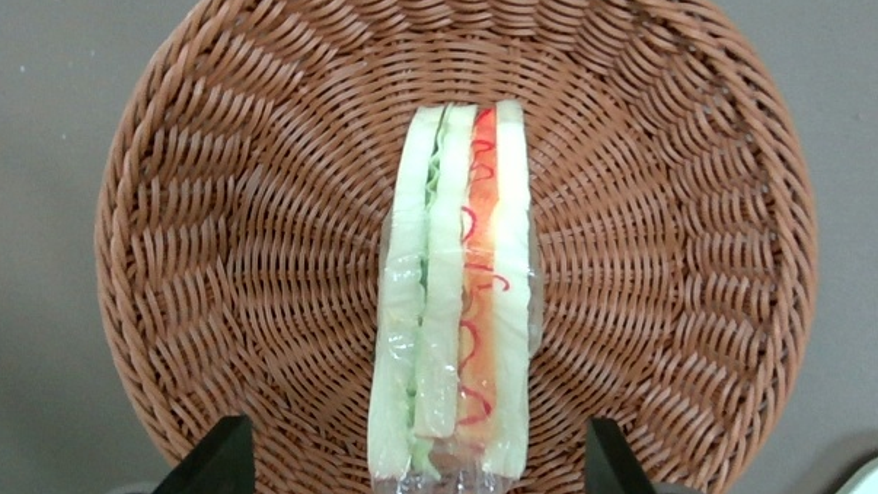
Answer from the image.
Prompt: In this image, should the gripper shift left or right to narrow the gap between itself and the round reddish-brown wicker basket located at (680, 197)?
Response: right

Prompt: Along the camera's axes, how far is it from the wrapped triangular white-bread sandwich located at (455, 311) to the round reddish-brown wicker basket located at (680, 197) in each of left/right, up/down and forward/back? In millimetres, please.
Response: right by 102 / up by 43 / forward by 83

